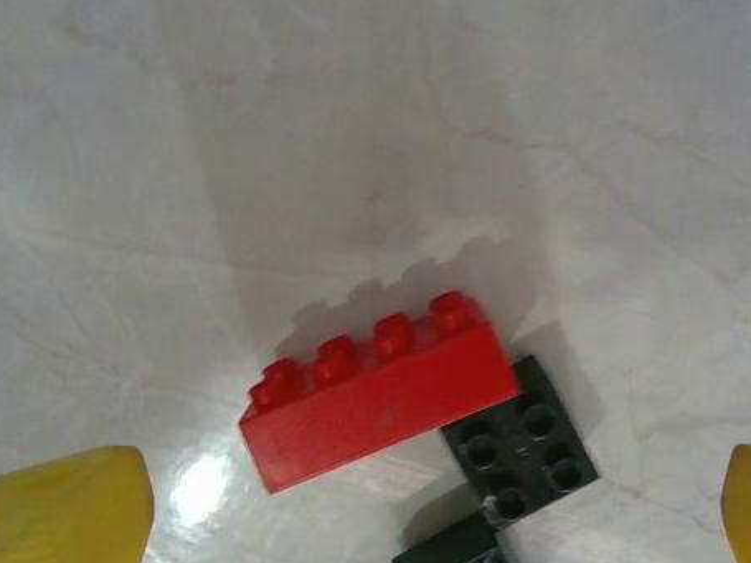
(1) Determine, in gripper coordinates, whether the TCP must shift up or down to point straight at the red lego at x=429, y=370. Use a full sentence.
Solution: In gripper coordinates, the vertical direction toward the red lego at x=429, y=370 is down.
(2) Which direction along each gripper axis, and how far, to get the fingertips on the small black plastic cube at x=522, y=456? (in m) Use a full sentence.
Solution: In the end effector's own frame, reaching the small black plastic cube at x=522, y=456 takes a move of 0.023 m right, 0.051 m down and 0.056 m forward.
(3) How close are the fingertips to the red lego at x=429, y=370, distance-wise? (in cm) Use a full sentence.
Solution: The distance from the fingertips to the red lego at x=429, y=370 is 5.7 cm.
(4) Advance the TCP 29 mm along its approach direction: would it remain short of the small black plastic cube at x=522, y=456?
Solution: Yes.
